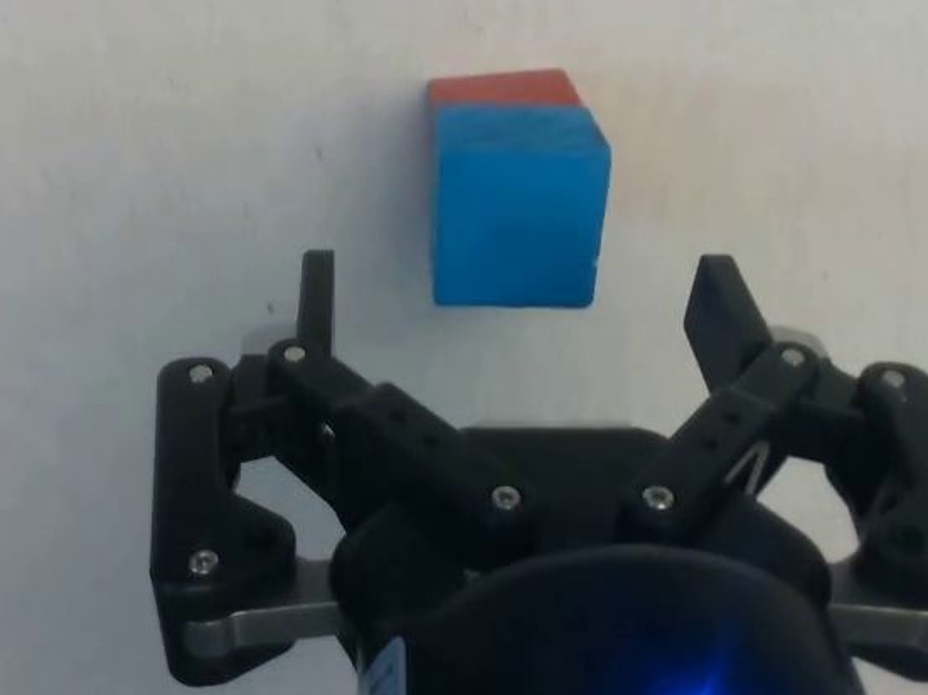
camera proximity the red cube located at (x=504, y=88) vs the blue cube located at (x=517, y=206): the blue cube
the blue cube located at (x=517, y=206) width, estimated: 49 millimetres
